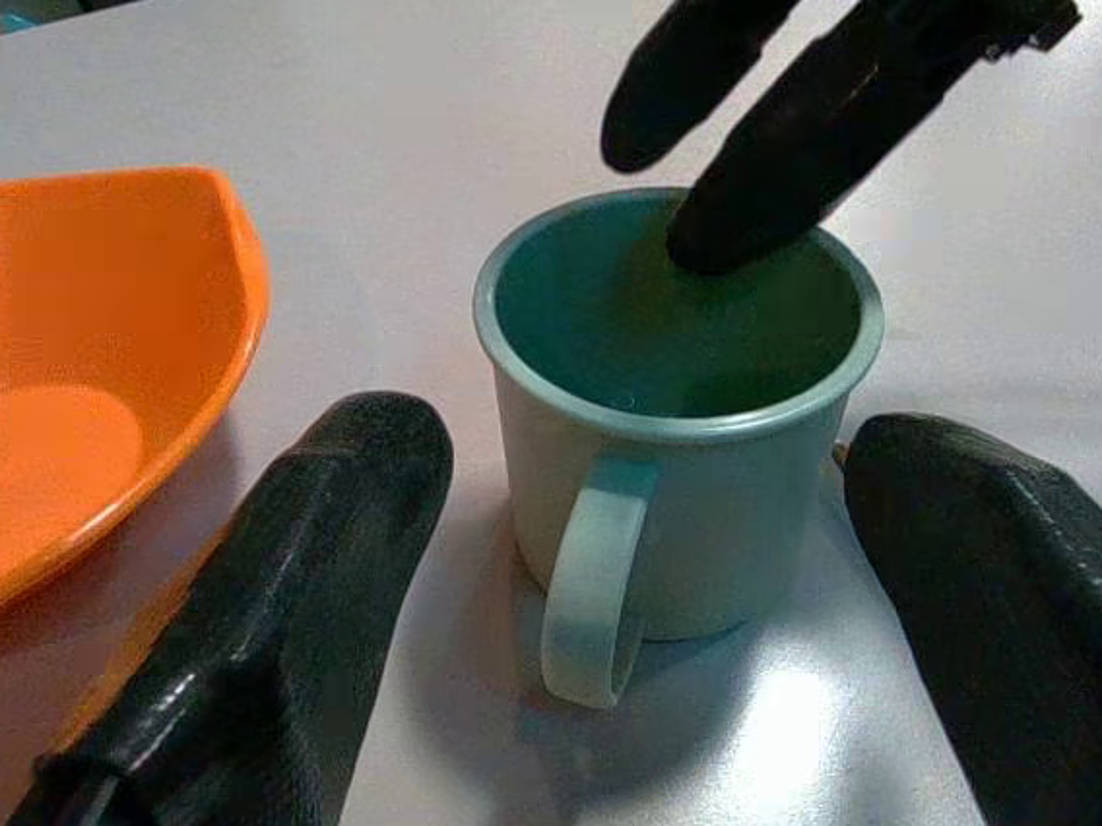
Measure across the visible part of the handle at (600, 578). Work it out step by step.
Actual size ≈ 4.4 cm
Edges: (580, 703), (621, 458)
Size in the image = √((621 − 580)² + (703 − 458)²) = 248 px
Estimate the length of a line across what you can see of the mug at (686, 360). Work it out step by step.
Actual size ≈ 10.4 cm
Edges: (654, 188), (736, 622)
Size in the image = √((736 − 654)² + (622 − 188)²) = 442 px
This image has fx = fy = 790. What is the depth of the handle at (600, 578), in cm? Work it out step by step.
Distance from the camera = focal length × actual size / size in the image = 790 × 4.4 / 248 = 14.0 cm
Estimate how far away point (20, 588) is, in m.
0.135
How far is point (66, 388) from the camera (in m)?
0.248
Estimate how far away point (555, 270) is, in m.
0.189
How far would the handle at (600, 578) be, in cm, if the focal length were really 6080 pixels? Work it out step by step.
Distance from the camera = focal length × actual size / size in the image = 6080 × 4.4 / 248 = 107.9 cm
